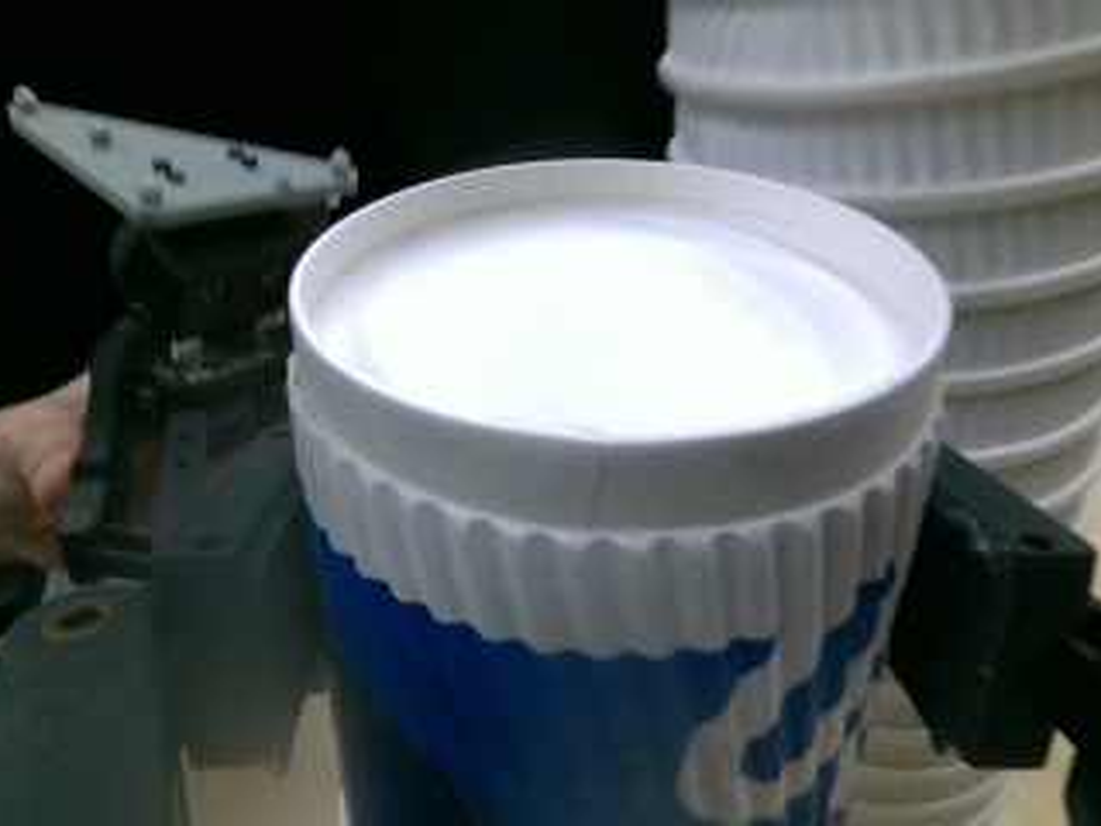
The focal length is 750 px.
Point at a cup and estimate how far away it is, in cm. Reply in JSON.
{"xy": [617, 404], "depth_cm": 6.4}
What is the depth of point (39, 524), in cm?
26.3
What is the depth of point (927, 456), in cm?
6.6
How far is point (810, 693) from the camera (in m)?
0.06
